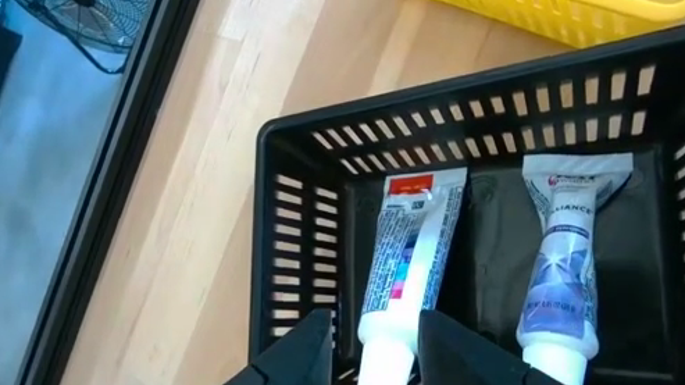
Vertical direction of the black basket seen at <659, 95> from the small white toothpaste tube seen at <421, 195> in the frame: up
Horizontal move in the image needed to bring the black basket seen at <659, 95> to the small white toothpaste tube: left.
